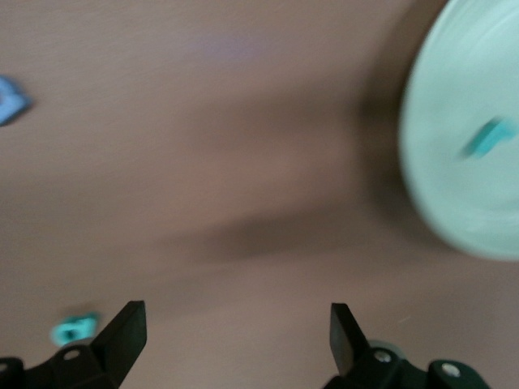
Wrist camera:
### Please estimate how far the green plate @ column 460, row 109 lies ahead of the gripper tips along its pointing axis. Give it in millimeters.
39 mm

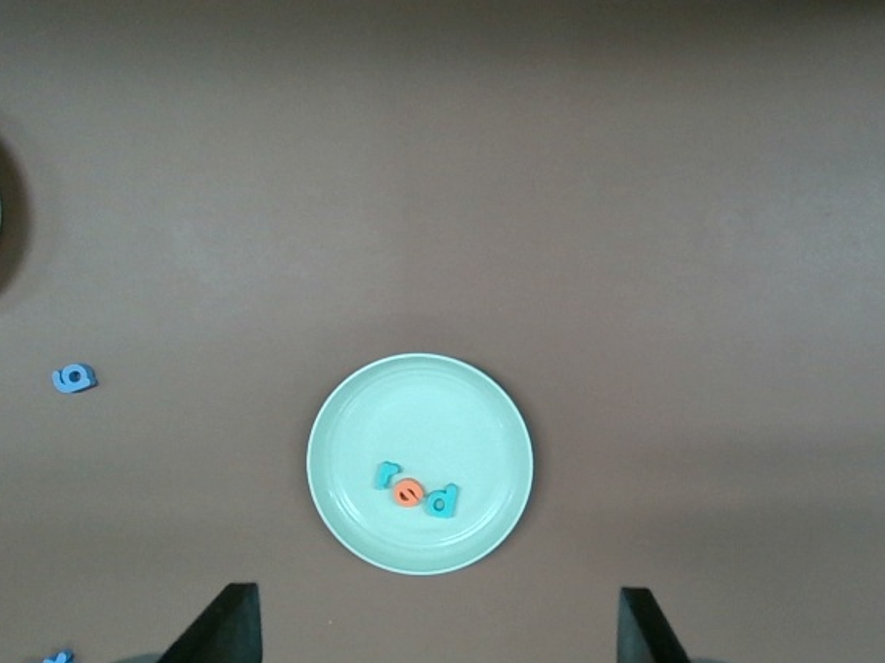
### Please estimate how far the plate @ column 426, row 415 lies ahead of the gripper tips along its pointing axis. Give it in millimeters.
386 mm

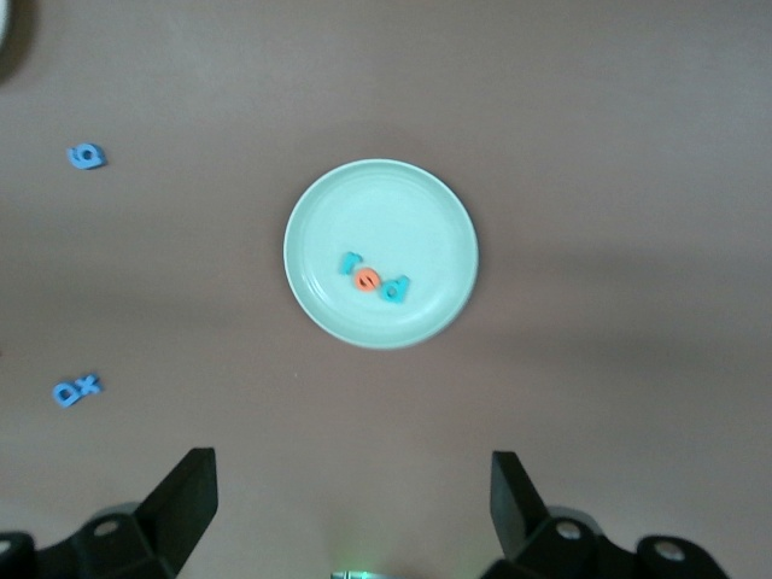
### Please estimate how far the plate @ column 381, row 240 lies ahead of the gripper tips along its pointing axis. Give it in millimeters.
340 mm

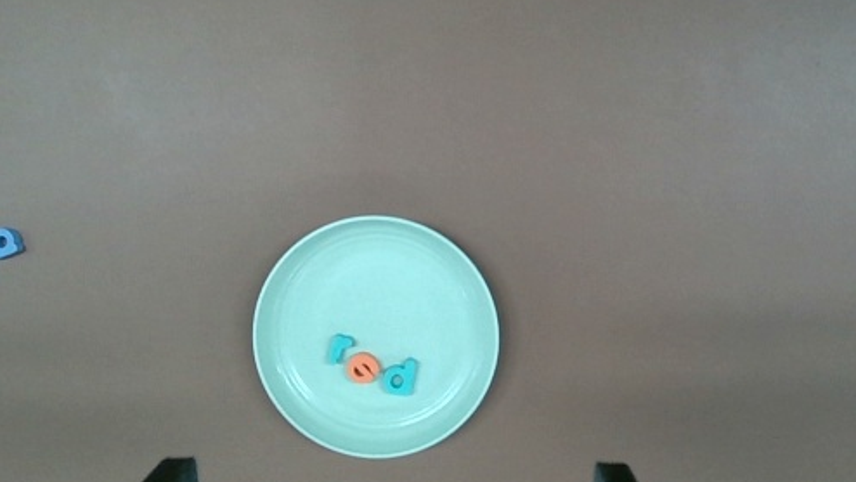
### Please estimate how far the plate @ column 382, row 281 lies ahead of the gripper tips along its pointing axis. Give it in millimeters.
392 mm

